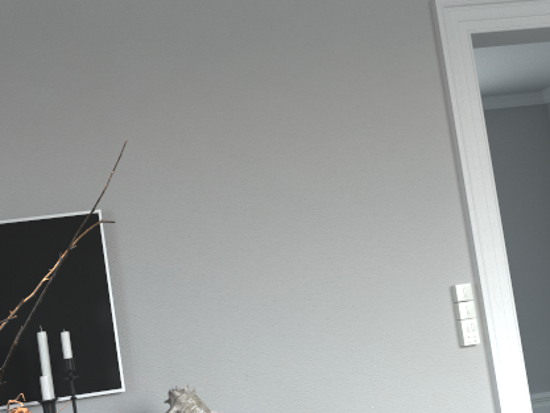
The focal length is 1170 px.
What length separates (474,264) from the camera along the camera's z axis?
422cm

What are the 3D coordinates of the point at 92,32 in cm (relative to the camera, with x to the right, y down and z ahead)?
(-62, -59, 399)

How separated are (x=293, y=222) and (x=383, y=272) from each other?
0.37 m

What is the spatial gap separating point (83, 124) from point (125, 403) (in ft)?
3.10

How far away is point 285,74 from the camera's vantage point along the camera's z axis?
415cm

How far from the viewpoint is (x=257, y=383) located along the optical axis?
3.96 meters

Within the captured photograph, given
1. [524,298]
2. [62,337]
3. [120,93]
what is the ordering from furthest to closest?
[524,298]
[120,93]
[62,337]

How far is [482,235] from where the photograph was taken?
4.23 metres

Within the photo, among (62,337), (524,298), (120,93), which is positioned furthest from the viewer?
(524,298)

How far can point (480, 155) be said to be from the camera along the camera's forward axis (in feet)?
14.1

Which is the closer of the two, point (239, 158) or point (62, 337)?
point (62, 337)

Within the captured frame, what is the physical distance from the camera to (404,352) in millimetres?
4115

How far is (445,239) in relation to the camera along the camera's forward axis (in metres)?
4.22

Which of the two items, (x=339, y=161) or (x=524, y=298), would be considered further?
(x=524, y=298)

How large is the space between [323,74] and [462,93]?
52 cm

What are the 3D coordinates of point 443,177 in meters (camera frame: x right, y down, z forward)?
(0.61, -0.10, 4.25)

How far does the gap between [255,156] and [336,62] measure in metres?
0.46

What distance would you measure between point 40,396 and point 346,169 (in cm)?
132

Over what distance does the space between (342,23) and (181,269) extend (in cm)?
107

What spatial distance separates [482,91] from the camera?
9225 mm

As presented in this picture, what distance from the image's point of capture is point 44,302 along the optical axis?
3776mm

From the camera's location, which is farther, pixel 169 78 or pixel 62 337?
pixel 169 78

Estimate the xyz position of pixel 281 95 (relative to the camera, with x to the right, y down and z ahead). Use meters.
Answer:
(0.02, -0.39, 4.14)
